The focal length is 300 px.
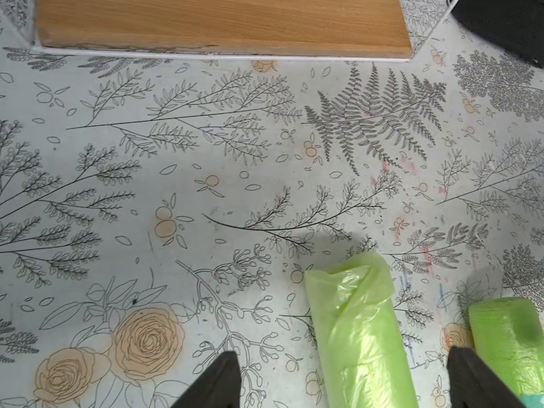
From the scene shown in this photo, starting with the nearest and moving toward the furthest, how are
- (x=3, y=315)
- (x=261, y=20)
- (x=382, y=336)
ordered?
(x=382, y=336), (x=3, y=315), (x=261, y=20)

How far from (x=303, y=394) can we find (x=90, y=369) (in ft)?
0.43

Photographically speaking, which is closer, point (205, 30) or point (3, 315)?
point (3, 315)

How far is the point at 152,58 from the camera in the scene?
261 millimetres

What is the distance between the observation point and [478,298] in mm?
238

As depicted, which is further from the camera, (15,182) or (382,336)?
(15,182)

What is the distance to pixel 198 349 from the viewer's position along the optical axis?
219 mm

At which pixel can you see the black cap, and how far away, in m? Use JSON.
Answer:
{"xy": [513, 5], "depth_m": 0.289}

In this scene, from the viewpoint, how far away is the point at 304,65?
274mm

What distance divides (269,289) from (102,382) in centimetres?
10.6

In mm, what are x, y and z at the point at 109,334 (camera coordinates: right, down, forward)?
(-95, 74, 219)

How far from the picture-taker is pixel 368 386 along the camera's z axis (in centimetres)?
18.3

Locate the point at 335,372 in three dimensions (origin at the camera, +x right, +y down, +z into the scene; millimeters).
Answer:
(42, 99, 192)

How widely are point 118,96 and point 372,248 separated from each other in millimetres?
222

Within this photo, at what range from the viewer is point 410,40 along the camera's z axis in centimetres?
29.3

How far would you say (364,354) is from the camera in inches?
7.23

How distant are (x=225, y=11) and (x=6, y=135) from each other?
171 mm

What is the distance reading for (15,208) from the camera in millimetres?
232
